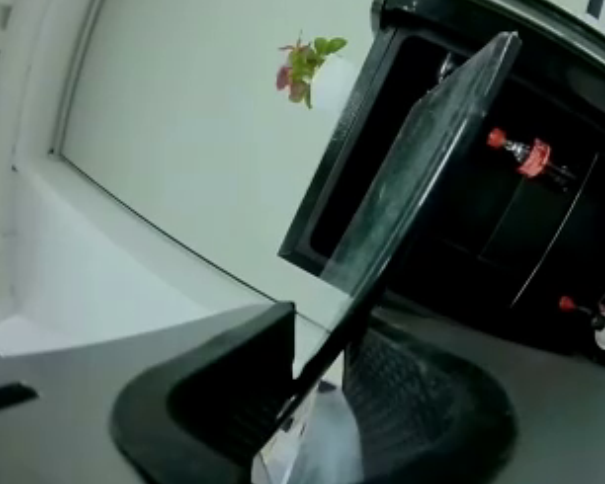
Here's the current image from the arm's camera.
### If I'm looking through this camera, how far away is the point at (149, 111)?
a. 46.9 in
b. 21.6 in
a

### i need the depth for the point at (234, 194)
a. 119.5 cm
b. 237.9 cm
a

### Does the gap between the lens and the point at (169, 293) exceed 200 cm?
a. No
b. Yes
a

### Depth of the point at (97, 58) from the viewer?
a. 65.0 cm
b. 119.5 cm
b

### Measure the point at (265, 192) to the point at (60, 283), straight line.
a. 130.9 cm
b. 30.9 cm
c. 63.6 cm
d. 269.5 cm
a

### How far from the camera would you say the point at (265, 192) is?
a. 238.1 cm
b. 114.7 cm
b

